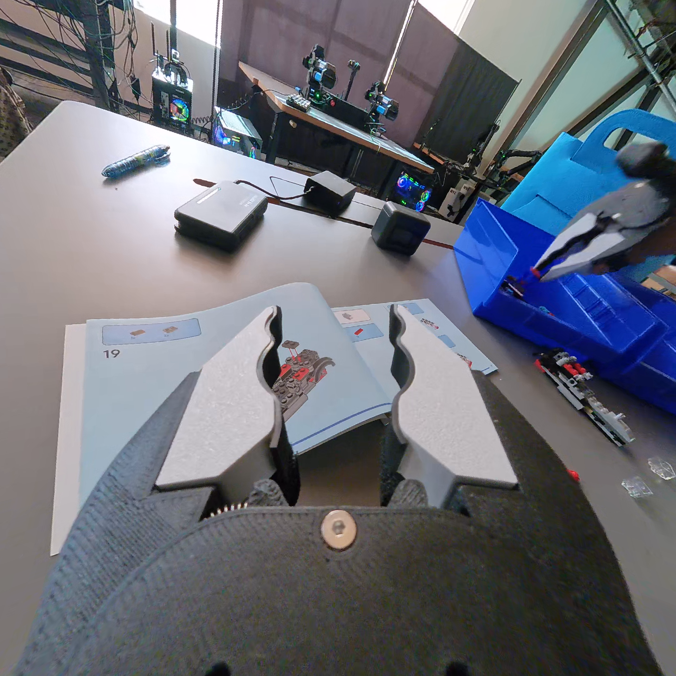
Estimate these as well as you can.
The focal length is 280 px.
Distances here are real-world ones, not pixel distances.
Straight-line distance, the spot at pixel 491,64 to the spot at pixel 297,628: 519.2 cm.
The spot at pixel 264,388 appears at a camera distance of 8.5 cm.
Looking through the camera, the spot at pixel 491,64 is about 347.9 cm away.
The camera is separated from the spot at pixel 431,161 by 347.2 cm.
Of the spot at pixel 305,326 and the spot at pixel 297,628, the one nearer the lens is the spot at pixel 297,628.
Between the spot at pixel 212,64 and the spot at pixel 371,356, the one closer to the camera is the spot at pixel 371,356.
